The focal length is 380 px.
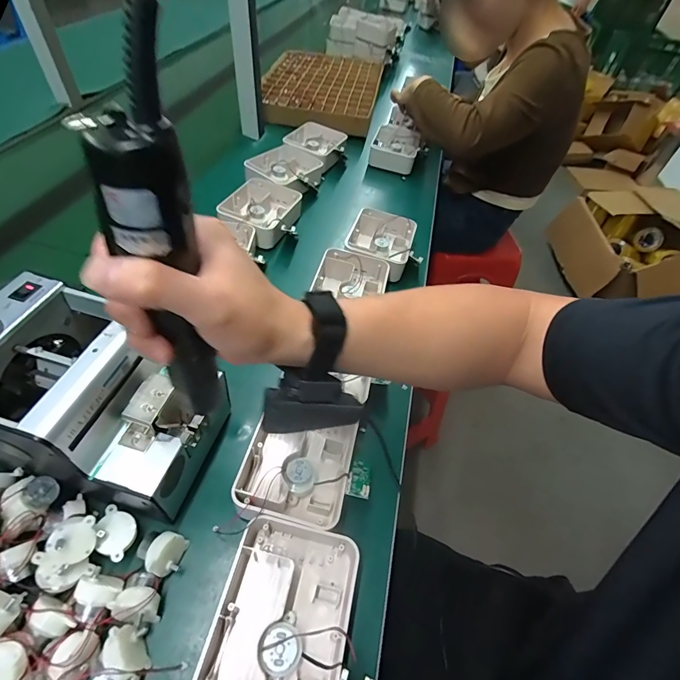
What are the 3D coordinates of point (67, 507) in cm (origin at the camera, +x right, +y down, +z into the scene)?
(-23.2, 14.3, 32.3)

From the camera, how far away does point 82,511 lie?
1.054 feet

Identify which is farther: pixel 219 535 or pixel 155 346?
pixel 219 535

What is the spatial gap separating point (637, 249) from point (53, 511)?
2.172 meters

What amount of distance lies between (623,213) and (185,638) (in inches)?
81.57

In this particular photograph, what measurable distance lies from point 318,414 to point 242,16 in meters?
0.749

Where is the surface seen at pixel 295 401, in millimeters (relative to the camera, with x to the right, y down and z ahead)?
(-30, 42, 258)

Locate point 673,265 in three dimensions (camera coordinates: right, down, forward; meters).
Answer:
(1.249, -0.278, 1.423)

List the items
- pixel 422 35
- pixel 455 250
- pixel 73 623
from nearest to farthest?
pixel 73 623 < pixel 455 250 < pixel 422 35

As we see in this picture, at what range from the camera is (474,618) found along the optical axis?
40.5 centimetres

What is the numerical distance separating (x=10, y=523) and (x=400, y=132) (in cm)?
91.1

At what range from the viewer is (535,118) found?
73.4 cm

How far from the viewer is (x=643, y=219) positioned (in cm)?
166.0

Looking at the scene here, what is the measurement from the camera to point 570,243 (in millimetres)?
1711

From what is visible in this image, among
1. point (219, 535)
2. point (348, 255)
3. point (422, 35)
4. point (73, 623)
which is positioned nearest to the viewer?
point (73, 623)

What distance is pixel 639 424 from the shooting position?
252mm

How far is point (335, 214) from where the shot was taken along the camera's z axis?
27.66 inches

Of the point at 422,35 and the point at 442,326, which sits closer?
the point at 442,326

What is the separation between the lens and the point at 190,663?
29.2 centimetres

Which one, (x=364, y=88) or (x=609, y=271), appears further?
(x=609, y=271)

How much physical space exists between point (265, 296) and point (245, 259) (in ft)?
0.084

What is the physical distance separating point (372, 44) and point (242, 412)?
114.7 cm

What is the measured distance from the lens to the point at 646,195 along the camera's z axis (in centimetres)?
173.6
